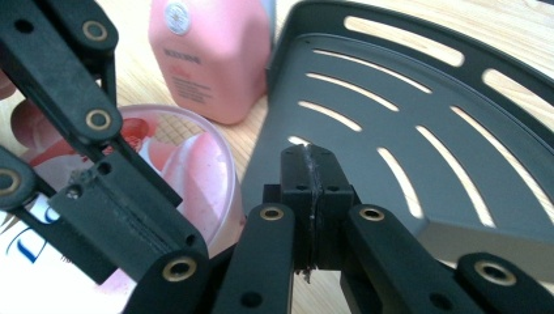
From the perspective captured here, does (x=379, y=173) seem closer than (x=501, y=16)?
Yes

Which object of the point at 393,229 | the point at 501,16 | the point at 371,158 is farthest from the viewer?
the point at 501,16

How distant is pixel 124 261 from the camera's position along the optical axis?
0.066 meters

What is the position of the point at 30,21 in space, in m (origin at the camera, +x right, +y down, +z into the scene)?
(-0.059, -0.033, 0.068)

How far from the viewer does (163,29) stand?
0.168 meters

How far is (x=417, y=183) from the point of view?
0.606 ft

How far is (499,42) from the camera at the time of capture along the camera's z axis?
290 millimetres

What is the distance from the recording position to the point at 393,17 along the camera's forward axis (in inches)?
9.97

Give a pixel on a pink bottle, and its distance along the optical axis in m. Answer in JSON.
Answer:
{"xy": [209, 59], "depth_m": 0.175}

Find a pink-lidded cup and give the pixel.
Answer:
(196, 170)

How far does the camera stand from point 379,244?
0.197 feet

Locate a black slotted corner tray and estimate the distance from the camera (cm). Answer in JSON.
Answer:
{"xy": [423, 131], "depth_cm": 21.4}

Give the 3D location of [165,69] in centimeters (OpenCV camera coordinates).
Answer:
(-7.7, -6.0, 19.6)

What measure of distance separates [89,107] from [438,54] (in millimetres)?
310

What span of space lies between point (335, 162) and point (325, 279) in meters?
0.087

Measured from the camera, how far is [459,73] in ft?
0.793

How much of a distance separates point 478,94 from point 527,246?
0.502 feet

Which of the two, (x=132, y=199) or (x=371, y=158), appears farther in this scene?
(x=371, y=158)

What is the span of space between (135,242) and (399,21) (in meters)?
0.273

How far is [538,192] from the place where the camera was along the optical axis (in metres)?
0.178
